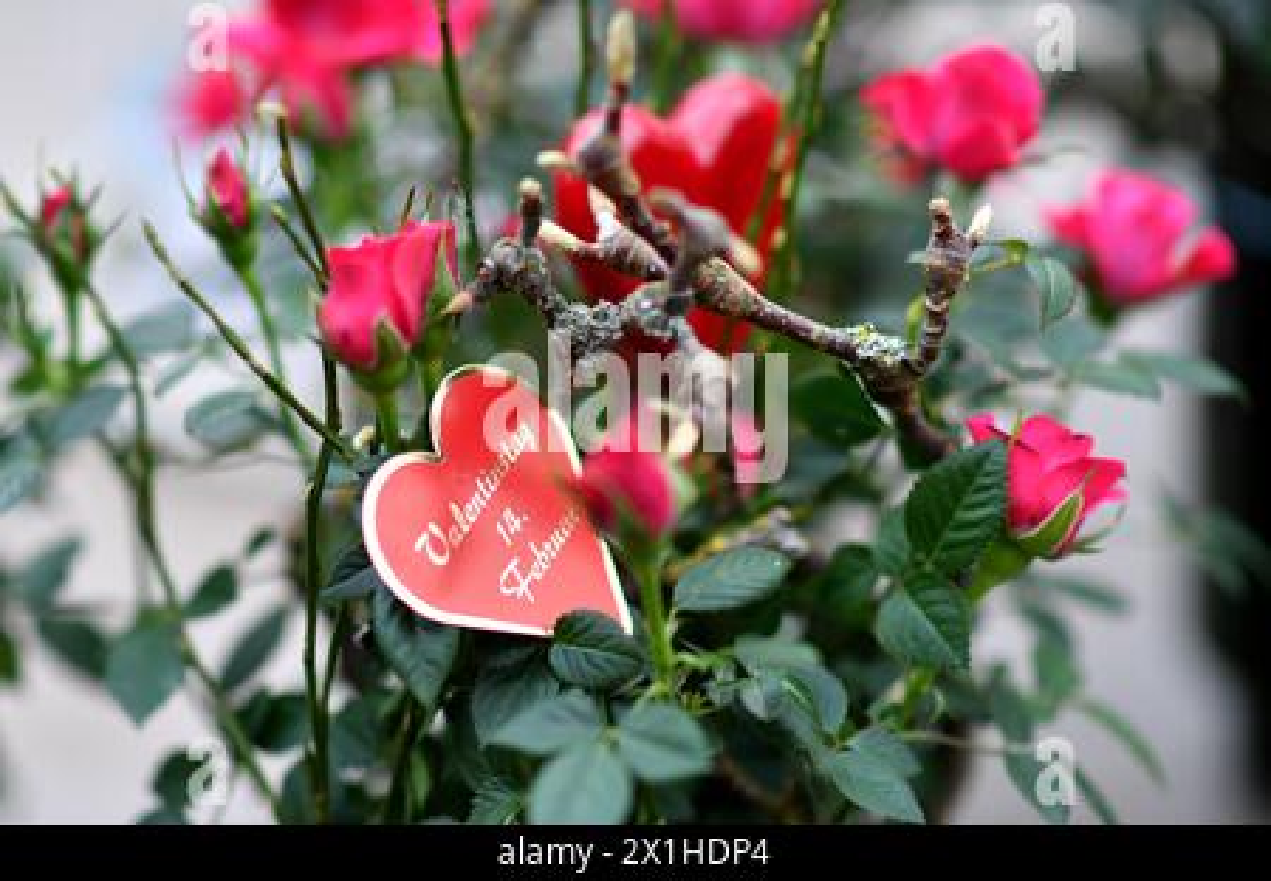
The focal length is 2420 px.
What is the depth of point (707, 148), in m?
0.55
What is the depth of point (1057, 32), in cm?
52.6
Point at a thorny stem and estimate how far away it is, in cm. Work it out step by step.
Pixel: (156, 543)
Endpoints: (88, 283), (275, 814)
Apparent size = √((275 − 88)² + (814 − 283)²) = 563 px
True size ≈ 13.3 cm
Depth = focal length × true size / apparent size = 2420 × 13.3 / 563 = 57.2 cm
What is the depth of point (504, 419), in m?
0.46
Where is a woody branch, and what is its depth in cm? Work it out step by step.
Pixel: (710, 275)
Endpoints: (523, 207), (941, 348)
Apparent size = √((941 − 523)² + (348 − 207)²) = 441 px
True size ≈ 8.0 cm
Depth = focal length × true size / apparent size = 2420 × 8.0 / 441 = 43.9 cm
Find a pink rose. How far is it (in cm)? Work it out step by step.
Pixel: (1142, 238)
Endpoints: (1049, 210), (1232, 272)
Apparent size = √((1232 − 1049)² + (272 − 210)²) = 193 px
True size ≈ 4.7 cm
Depth = focal length × true size / apparent size = 2420 × 4.7 / 193 = 58.9 cm
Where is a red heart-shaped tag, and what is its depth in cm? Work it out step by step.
Pixel: (490, 515)
Endpoints: (436, 396), (546, 633)
Apparent size = √((546 − 436)² + (633 − 396)²) = 261 px
True size ≈ 5.0 cm
Depth = focal length × true size / apparent size = 2420 × 5.0 / 261 = 46.4 cm
